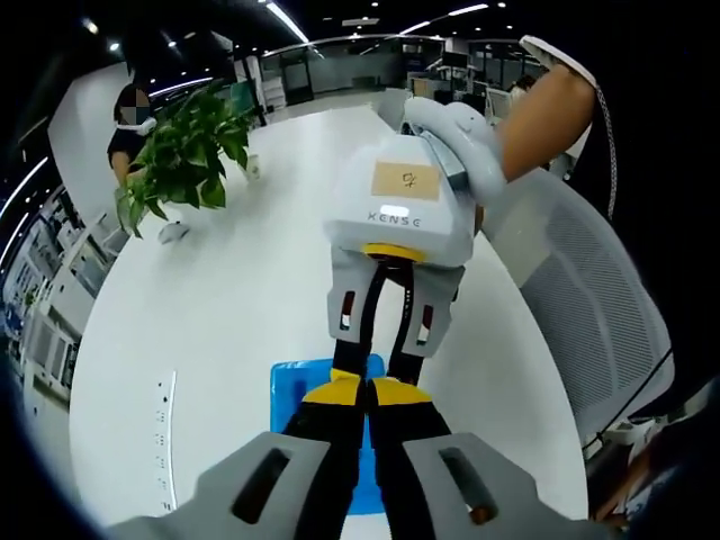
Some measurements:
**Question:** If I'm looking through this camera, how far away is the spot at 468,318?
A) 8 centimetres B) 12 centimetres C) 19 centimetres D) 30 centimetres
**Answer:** D)

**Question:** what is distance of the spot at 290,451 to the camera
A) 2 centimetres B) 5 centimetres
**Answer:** B)

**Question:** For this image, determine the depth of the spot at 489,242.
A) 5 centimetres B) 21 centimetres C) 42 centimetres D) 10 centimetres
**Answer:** C)

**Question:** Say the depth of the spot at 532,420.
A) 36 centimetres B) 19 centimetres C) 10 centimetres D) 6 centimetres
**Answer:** B)

